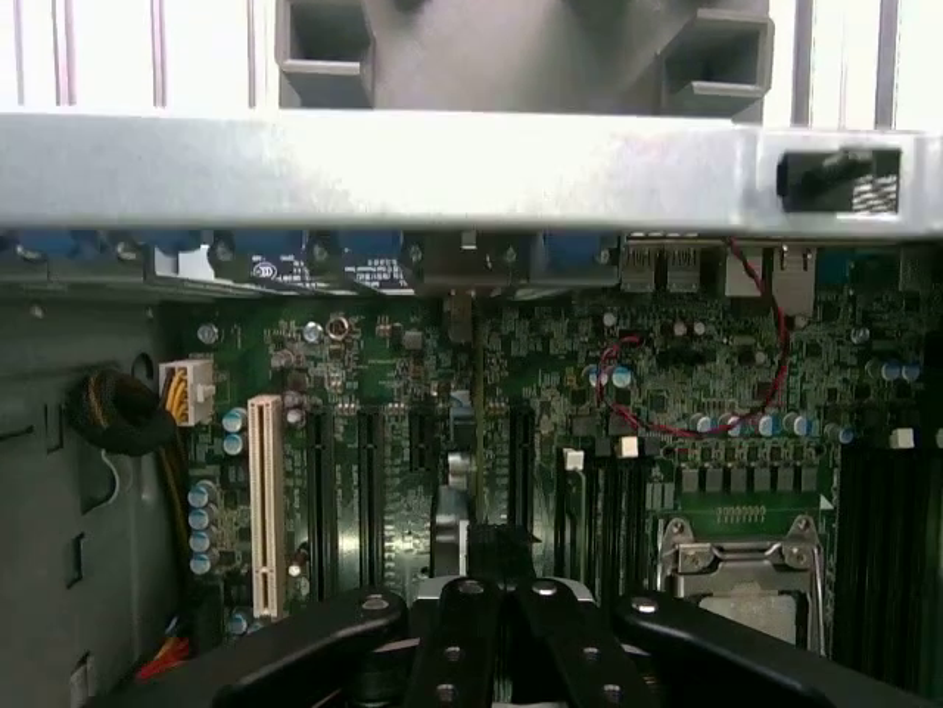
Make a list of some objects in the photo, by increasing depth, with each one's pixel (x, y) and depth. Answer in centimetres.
1. silver metal bar: [336, 168], 8.3 cm
2. black cable bundle: [112, 410], 17.1 cm
3. gray plastic part: [87, 590], 18.1 cm
4. white power connector: [199, 384], 21.5 cm
5. white expansion slot: [264, 412], 22.0 cm
6. blue capacitor: [202, 493], 22.6 cm
7. blue capacitor: [201, 564], 22.7 cm
8. gray plastic part: [324, 52], 22.7 cm
9. gray plastic part: [719, 64], 22.9 cm
10. blue capacitor: [237, 624], 23.0 cm
11. blue capacitor: [621, 376], 23.1 cm
12. black memory slot: [320, 434], 23.2 cm
13. black memory slot: [370, 419], 23.4 cm
14. black memory slot: [423, 440], 23.4 cm
15. green circuit board: [405, 369], 23.5 cm
16. black memory slot: [522, 418], 23.5 cm
17. blue capacitor: [765, 427], 23.6 cm
18. black memory slot: [635, 478], 23.6 cm
19. black memory slot: [612, 481], 23.7 cm
20. blue capacitor: [912, 372], 23.9 cm

